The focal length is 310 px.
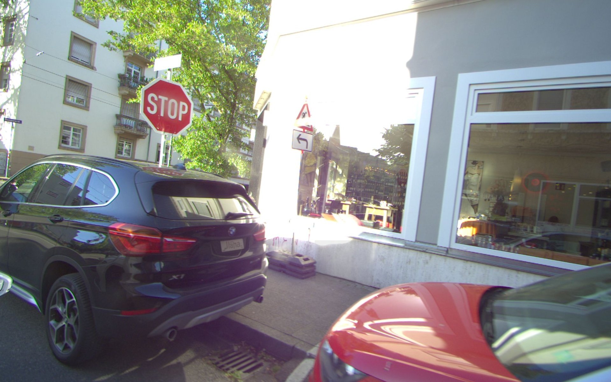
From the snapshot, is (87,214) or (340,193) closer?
(87,214)

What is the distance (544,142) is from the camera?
7.23 meters

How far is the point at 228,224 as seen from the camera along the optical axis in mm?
2768

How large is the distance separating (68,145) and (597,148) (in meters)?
35.6

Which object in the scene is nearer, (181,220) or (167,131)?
(181,220)

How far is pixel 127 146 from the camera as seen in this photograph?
28.4 m

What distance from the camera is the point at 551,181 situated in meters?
8.18

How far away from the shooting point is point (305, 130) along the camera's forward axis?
5411 millimetres

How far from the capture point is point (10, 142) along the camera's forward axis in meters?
21.0

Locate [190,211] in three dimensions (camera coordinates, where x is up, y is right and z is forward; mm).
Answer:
(-98, -1001, 2703)

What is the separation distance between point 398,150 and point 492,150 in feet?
9.34

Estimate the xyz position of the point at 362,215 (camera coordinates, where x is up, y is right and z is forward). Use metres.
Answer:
(-0.60, 2.13, 12.08)

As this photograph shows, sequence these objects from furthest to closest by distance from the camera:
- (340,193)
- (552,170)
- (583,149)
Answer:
(340,193) > (552,170) > (583,149)

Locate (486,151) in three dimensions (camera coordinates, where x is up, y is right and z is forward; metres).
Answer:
(1.33, 5.12, 8.95)

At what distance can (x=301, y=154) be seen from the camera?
19.3 ft

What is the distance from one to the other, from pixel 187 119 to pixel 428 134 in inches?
162

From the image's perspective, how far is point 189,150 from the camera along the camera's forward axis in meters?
11.9

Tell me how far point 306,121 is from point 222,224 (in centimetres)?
321

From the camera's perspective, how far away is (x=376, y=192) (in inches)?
586

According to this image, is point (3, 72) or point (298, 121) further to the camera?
point (3, 72)

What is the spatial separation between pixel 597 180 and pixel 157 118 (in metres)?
10.0

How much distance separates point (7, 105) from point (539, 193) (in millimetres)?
30167

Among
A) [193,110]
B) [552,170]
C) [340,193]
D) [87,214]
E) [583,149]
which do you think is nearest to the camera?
[87,214]
